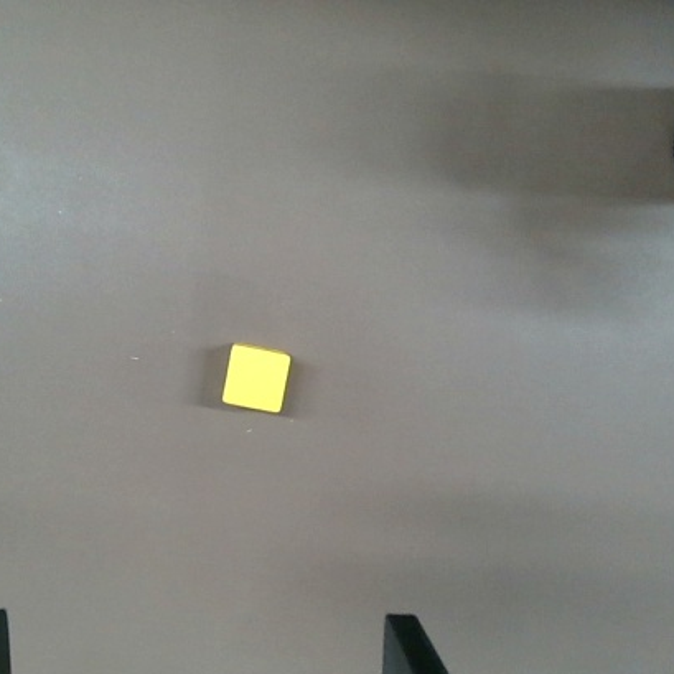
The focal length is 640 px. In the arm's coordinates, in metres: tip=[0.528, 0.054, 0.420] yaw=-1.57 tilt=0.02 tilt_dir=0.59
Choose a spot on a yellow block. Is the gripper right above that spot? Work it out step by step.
Yellow block: at (257, 371)
Spot straight below the gripper: (233, 417)
Error right in the picture: about 0.021 m
Error up in the picture: about 0.045 m
Picture right, in the arm's axes = (cos(yaw), sin(yaw)) = (cos(-1.57), sin(-1.57)) = (0.001, -1.000)
Picture up, in the arm's axes = (-sin(yaw), cos(yaw)) = (1.000, 0.001)
Move = error right * picture right + error up * picture up = 0.021 * (0.001, -1.000) + 0.045 * (1.000, 0.001) = (0.045, -0.021) m
Target = tip + move = (0.528, 0.054) + (0.045, -0.021) = (0.573, 0.033) m
Distance to move = sqrt(0.045^2 + (-0.021)^2) = 0.050 m
Lined up (within 0.02 m)? 0.050 >= 0.02, so no
